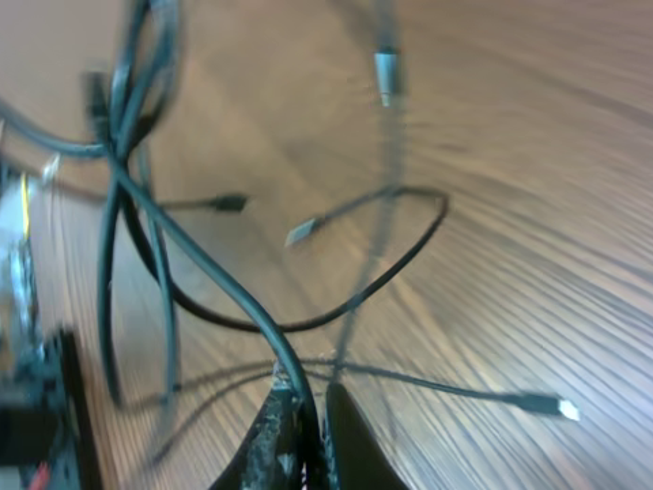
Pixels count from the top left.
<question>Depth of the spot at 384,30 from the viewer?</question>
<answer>505 mm</answer>
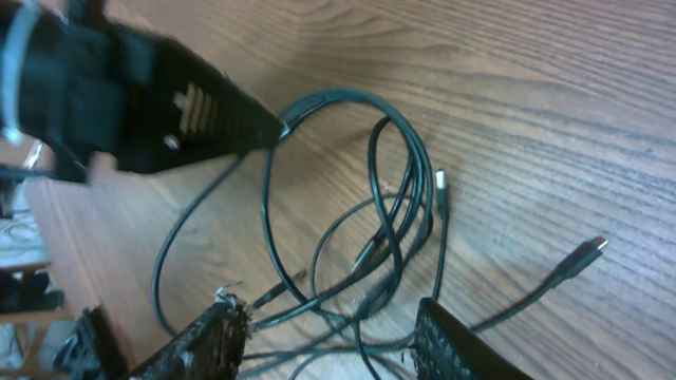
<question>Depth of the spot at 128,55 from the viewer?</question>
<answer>137 mm</answer>
